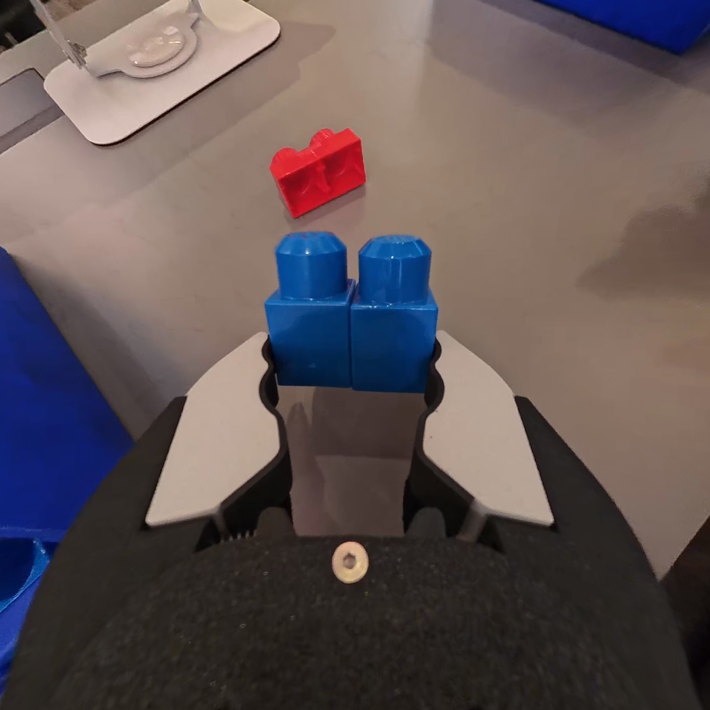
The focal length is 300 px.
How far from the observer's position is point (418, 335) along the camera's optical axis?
0.360ft

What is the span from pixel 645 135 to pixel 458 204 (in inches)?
5.76

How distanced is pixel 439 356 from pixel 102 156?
0.36 meters

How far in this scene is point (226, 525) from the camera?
6.2 cm

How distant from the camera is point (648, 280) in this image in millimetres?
182

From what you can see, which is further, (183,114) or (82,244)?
(183,114)

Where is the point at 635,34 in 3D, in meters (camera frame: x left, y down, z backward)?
(-0.234, -0.268, -0.249)

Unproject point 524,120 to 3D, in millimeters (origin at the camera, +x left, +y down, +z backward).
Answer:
(-134, -185, -235)

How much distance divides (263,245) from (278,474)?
0.639 ft

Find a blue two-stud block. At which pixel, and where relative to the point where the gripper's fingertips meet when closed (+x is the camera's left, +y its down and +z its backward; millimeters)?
[355, 326], offset (-1, -1, 33)

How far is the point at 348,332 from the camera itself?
0.369 ft

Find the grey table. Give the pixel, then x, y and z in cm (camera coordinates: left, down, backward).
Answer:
(499,192), at (-10.5, -11.8, -21.5)

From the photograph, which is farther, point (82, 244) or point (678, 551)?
point (82, 244)

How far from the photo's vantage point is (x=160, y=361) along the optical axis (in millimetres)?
200

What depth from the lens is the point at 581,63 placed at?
0.25 meters

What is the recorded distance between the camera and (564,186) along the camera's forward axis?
0.692ft

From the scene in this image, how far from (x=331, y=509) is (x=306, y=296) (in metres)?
0.12

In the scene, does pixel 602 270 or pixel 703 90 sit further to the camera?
pixel 703 90

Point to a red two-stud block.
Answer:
(318,176)

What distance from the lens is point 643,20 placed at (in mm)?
240
